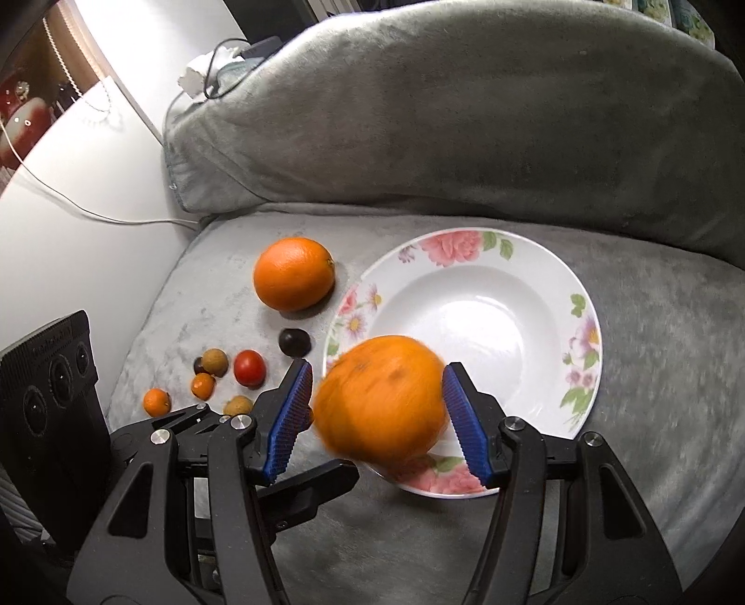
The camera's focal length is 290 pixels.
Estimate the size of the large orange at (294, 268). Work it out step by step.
Real span ≈ 6.4 cm
Opposite edges: (294, 237), (294, 311)
Span in the image = 311 − 237 = 74 px
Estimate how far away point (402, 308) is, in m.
0.214
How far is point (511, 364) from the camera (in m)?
0.167
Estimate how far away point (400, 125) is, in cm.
20.0
